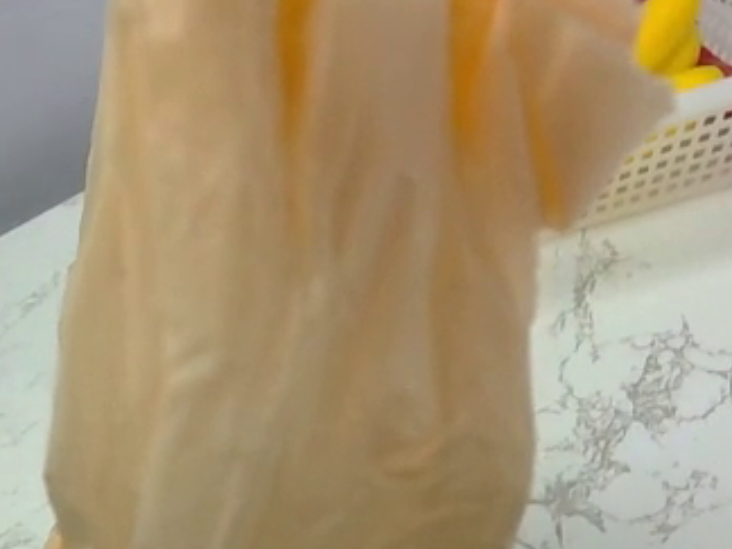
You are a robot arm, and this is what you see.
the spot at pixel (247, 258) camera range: 2.9 inches
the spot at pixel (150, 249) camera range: 3.0 inches
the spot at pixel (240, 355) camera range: 2.9 inches
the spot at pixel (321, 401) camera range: 3.0 inches
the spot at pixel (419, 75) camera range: 3.2 inches
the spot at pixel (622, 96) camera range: 3.5 inches
